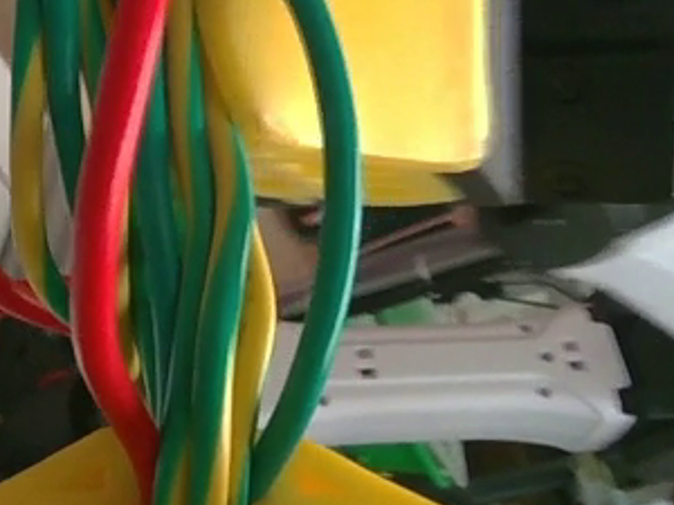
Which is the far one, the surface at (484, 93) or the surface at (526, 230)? The surface at (526, 230)
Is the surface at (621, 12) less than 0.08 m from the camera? No
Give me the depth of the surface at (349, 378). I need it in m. Roughly 0.441 m
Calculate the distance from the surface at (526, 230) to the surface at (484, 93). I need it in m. Roughly 0.180 m
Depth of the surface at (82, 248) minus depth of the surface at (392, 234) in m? Roughly -0.729 m
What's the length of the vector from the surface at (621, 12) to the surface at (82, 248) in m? Roughly 0.107 m
